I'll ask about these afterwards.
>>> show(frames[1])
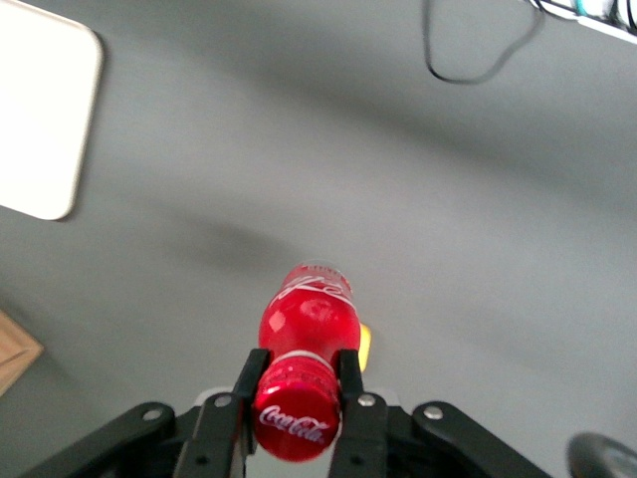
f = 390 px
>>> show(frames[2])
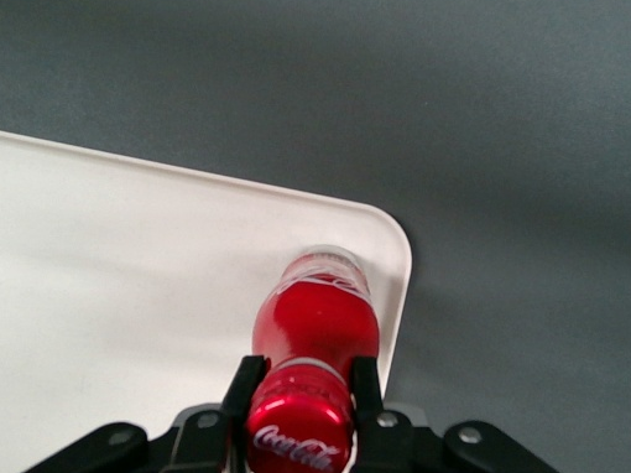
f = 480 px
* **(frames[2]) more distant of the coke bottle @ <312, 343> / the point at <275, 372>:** coke bottle @ <312, 343>
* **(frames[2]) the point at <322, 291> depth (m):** 0.169
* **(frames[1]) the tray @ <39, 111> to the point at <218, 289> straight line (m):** 0.335
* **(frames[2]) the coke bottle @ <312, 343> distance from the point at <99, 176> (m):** 0.216
